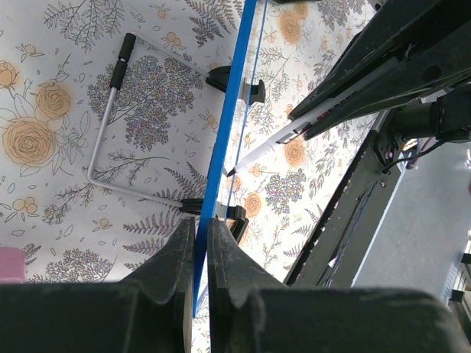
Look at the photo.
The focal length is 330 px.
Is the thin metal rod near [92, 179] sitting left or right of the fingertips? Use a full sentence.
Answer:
For alignment with the thin metal rod near [92, 179], the direction of travel is left.
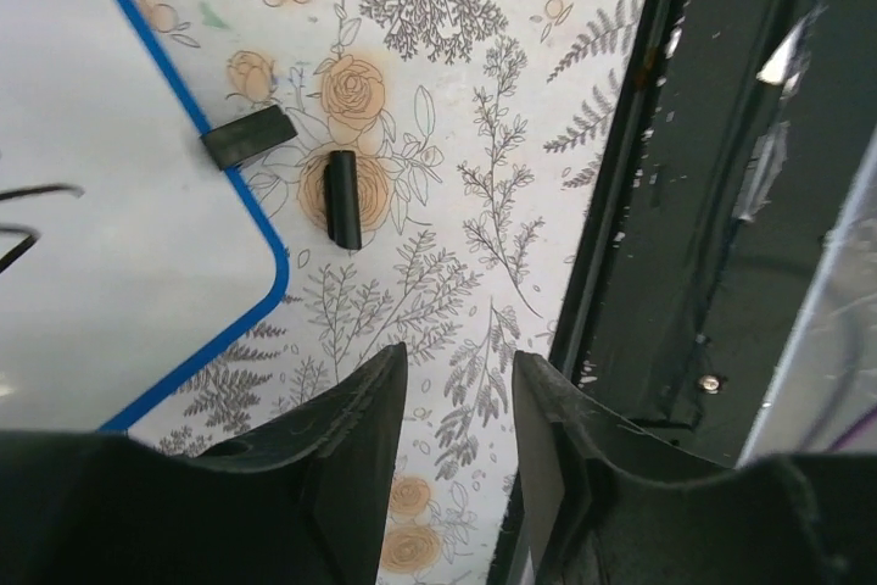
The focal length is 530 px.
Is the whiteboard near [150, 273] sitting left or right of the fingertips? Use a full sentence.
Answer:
For alignment with the whiteboard near [150, 273], the direction of travel is left.
